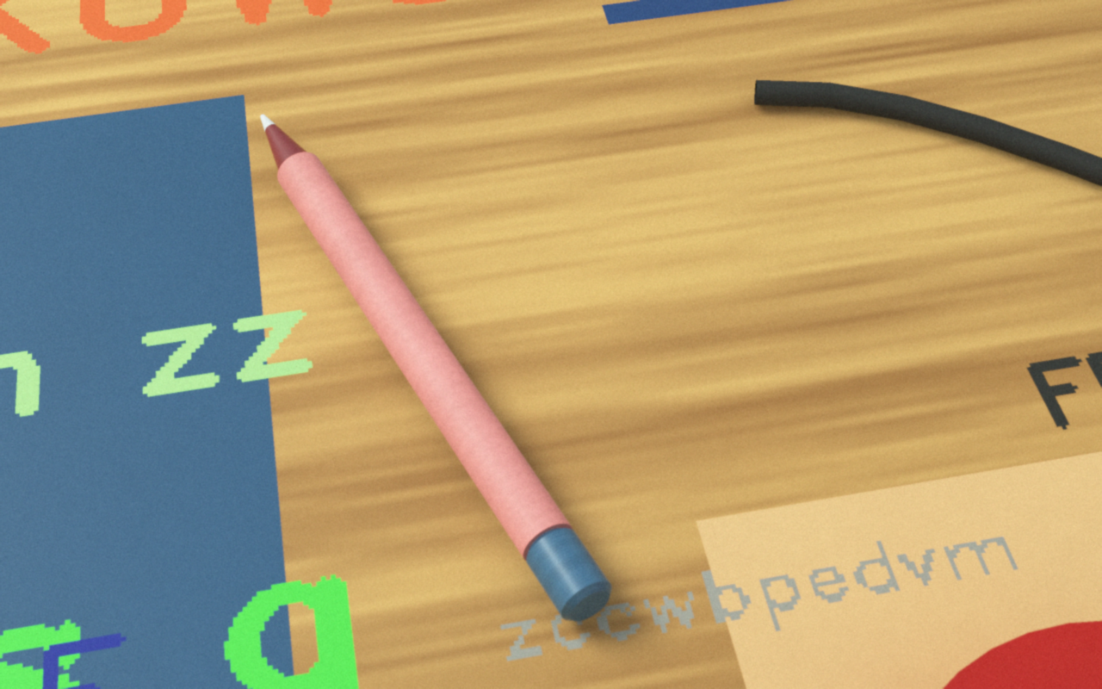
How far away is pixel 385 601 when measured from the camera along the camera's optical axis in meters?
0.224

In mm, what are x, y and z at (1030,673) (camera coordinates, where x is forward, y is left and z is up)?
(194, -64, -44)

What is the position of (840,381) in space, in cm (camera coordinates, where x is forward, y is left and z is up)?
(25.0, -4.9, -0.6)

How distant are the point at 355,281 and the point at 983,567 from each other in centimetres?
11.5

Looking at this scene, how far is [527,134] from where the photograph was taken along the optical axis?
0.954 ft

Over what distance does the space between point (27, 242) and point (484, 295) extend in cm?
8.7

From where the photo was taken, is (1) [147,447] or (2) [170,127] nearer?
(1) [147,447]

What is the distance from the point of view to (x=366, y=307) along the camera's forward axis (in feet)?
0.834

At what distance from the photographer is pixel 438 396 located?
23.9cm

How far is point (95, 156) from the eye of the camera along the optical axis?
0.289 metres

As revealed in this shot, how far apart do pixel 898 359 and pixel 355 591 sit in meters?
0.101

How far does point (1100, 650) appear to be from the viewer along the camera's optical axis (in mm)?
196

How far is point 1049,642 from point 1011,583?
0.092 ft

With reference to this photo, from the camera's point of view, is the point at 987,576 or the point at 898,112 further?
the point at 898,112

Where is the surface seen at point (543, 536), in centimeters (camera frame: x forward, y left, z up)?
(22.1, 0.1, -2.9)

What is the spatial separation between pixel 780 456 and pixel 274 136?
116 mm

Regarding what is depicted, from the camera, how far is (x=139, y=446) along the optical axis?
0.243 m

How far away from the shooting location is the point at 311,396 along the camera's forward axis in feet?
0.819

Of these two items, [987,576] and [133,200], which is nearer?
[987,576]

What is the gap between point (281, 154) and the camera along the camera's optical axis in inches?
10.94

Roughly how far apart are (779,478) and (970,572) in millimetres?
33
